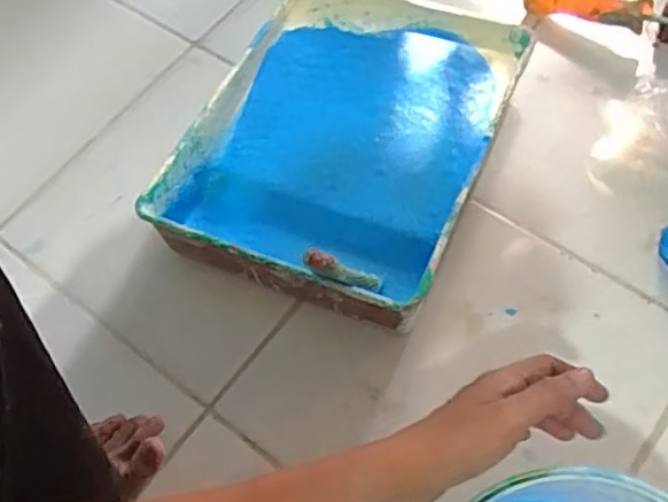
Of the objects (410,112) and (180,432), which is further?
(410,112)

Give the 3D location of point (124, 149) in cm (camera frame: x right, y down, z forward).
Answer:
(-24.0, -11.5, 78.0)

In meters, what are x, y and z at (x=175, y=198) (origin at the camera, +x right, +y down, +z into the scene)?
(-0.157, -0.052, 0.670)

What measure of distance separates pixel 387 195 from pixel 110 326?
0.301 metres

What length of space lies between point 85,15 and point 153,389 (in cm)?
52.8

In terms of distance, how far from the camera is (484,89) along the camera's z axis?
71.5 cm

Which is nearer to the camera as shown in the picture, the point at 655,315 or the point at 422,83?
the point at 655,315

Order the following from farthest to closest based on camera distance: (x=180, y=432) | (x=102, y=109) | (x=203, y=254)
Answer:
1. (x=102, y=109)
2. (x=203, y=254)
3. (x=180, y=432)

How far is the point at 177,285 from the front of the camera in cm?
67.3

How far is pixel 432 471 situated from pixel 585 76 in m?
0.557

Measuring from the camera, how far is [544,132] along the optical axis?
72.4 cm

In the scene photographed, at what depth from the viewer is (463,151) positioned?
26.95 inches

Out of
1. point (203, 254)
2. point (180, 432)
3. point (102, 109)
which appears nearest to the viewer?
point (180, 432)

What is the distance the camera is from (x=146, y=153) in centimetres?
78.1

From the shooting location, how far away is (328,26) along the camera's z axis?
0.780 metres

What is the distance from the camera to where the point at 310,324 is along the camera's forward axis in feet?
2.088

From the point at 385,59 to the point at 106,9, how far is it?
0.380m

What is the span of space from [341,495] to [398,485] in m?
0.031

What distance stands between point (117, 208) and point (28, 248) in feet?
0.329

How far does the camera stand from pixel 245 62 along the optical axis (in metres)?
0.721

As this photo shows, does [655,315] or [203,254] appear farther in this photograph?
[203,254]

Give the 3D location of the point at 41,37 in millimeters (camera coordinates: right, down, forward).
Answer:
(-387, -282, 911)

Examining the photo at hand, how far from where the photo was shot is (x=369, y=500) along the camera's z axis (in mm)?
352
